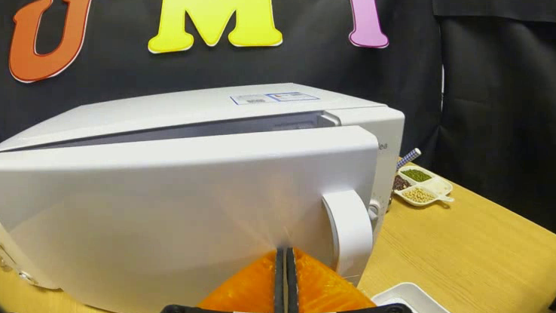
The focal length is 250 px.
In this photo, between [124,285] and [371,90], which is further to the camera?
[371,90]

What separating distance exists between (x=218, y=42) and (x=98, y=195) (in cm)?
54.8

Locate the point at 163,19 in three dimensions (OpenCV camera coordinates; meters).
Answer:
(-0.286, -0.372, 0.449)

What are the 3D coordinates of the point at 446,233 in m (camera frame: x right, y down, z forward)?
(0.288, 0.157, 0.324)

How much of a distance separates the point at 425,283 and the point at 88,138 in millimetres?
402

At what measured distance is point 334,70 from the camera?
65.2 cm

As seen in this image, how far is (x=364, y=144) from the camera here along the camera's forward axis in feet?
0.430

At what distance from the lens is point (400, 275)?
263 mm

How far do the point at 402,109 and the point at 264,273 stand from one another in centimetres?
80.9

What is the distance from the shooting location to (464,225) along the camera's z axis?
0.329 meters

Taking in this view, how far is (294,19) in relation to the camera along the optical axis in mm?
569

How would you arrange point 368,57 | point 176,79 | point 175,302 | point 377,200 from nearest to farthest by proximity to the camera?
point 175,302 < point 377,200 < point 176,79 < point 368,57

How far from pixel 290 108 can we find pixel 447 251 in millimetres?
349

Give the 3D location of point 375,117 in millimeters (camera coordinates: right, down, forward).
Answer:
(76, -34, 174)

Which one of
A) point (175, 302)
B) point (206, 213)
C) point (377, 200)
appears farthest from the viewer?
point (377, 200)

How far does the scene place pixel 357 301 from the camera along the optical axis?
0.265 ft

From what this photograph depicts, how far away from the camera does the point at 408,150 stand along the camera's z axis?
2.623ft

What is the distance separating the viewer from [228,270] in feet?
0.460

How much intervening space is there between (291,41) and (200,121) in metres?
0.552

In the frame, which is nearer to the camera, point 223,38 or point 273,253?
point 273,253

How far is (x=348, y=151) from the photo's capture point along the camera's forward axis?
129mm

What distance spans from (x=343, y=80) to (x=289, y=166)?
637mm

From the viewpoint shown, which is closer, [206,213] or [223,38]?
[206,213]
